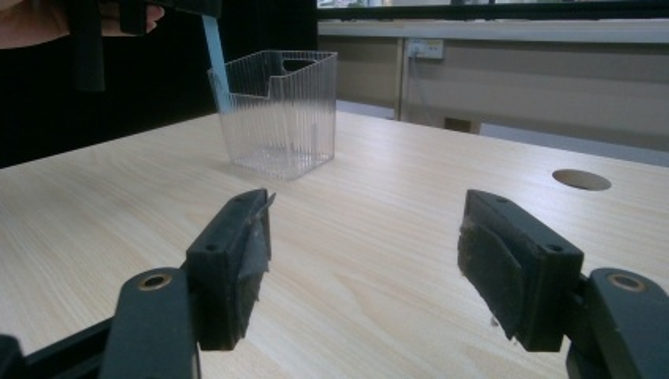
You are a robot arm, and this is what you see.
Would a 200 mm slot accommodate the bin widthwise?
a: Yes b: No
a

